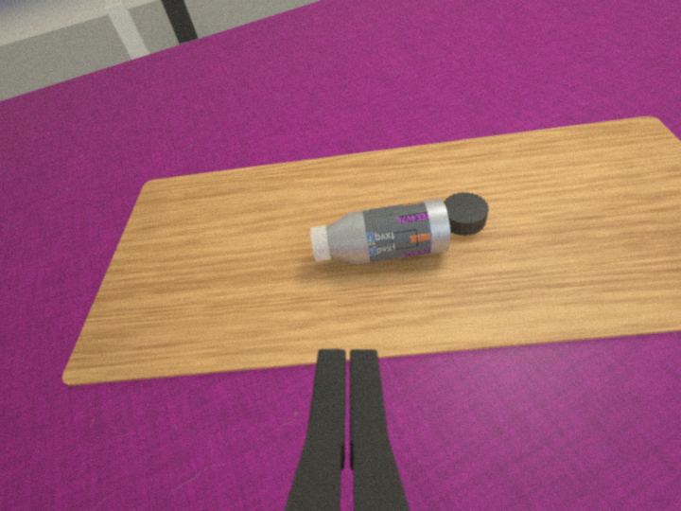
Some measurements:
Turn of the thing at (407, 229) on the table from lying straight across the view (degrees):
5
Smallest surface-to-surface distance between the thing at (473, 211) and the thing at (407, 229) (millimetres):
6
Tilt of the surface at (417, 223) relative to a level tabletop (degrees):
32
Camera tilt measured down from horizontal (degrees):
50
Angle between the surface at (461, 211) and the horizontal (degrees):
0
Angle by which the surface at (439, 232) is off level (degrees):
57
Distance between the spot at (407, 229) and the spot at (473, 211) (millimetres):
76
